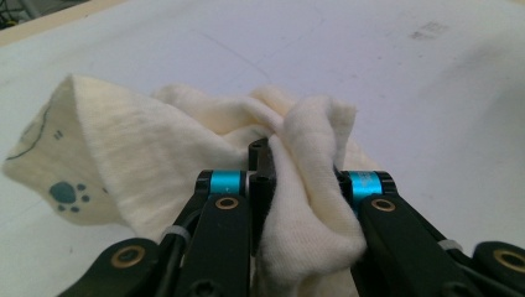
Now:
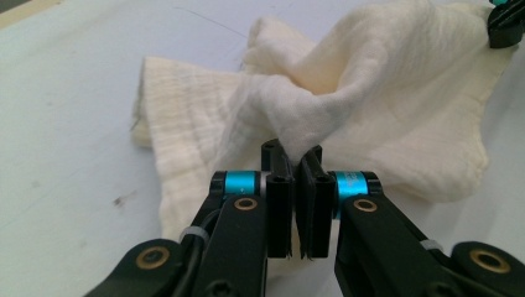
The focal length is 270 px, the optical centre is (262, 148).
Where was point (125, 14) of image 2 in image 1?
[148, 36]
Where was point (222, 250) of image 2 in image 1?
on the gripper
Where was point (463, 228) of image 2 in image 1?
hidden
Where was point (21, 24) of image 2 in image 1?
[57, 37]
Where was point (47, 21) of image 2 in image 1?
[79, 37]
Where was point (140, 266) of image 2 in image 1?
on the gripper
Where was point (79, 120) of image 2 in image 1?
hidden
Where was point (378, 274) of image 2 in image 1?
on the gripper
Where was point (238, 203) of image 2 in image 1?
on the gripper
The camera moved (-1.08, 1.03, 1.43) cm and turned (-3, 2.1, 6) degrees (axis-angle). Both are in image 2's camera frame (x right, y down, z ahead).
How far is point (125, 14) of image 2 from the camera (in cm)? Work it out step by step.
In image 1: (148, 36)
Lens distortion: small
Without the rotation = (148, 36) rotated by (3, -2.1, -6) degrees = (121, 31)
Disparity in y = 31 - 14 = 17 px
Pixels from centre = 31 - 148 = -117 px
Depth = (focal length * move down - pixels from centre * move ahead) / disparity = (270 * 1.03 - (-117) * 1.43) / 17 = (278.1 - (-167.31)) / 17 = 445.41 / 17 = 26.2 cm
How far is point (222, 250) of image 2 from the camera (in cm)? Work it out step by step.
In image 1: it moves with the camera, so can't triangulate
Estimated depth ≈ 5.6 cm
